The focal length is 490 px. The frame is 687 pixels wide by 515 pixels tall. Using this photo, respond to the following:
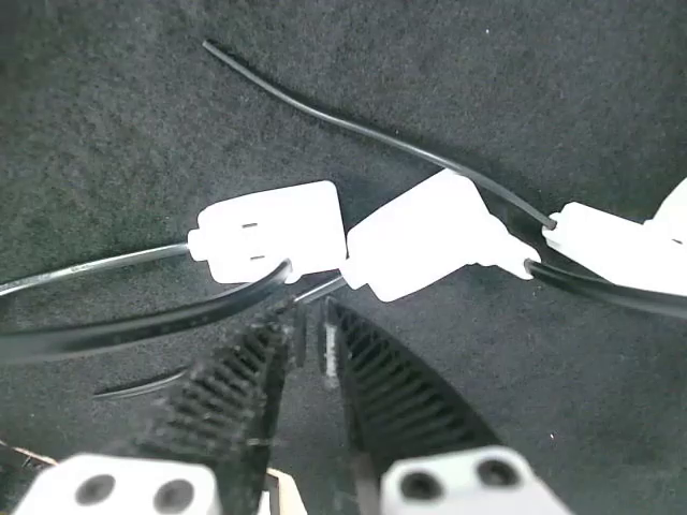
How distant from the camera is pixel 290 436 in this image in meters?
0.228

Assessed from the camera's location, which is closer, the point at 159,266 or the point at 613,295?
the point at 613,295

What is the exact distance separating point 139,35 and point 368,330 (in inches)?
4.86

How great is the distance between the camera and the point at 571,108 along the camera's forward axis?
0.170 meters

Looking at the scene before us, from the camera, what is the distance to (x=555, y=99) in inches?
6.63

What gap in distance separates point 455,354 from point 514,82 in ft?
0.366

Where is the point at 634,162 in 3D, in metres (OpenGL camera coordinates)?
(0.107, 0.032, -0.177)

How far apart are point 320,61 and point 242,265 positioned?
0.246 ft

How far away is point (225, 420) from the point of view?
91 millimetres

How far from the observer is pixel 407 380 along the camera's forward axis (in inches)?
4.00

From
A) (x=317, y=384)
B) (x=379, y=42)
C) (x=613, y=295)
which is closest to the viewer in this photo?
(x=613, y=295)

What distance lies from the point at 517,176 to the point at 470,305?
2.18 inches

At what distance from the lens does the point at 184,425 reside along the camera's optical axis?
89mm

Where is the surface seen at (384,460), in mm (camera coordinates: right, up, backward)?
(8, -35, -81)

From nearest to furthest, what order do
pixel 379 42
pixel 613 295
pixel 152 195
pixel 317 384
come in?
1. pixel 613 295
2. pixel 379 42
3. pixel 152 195
4. pixel 317 384

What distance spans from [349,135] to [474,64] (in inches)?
1.89

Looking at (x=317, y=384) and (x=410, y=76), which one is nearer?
(x=410, y=76)

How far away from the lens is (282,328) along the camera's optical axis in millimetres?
124

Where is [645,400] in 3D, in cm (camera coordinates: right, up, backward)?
(13.8, -6.7, -21.9)

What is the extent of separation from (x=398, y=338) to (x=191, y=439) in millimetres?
132

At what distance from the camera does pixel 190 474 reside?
0.075 meters

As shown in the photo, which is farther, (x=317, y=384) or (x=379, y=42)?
(x=317, y=384)

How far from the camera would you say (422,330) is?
206mm
